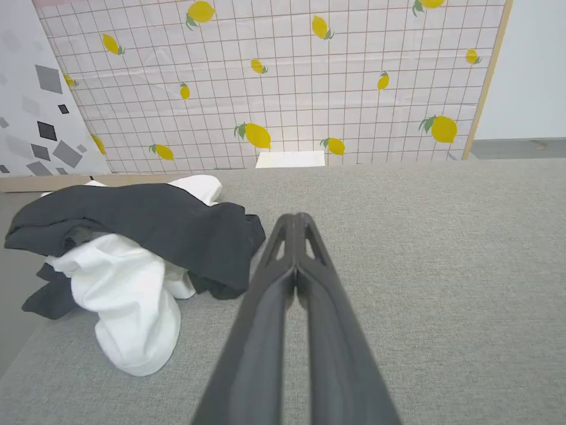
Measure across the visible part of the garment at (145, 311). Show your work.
Actual size ≈ 11.0 cm
Endpoints: (99, 237), (171, 353)
Size in pixels = √((171 - 99)² + (353 - 237)²) = 137 px
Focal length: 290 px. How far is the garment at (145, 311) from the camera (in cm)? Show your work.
Depth = focal length × actual size / size in pixels = 290 × 11.0 / 137 = 23.3 cm
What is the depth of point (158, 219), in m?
0.245
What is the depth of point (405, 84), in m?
0.843
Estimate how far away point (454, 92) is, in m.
0.845
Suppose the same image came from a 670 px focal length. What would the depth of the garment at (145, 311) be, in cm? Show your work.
Depth = focal length × actual size / size in pixels = 670 × 11.0 / 137 = 53.8 cm
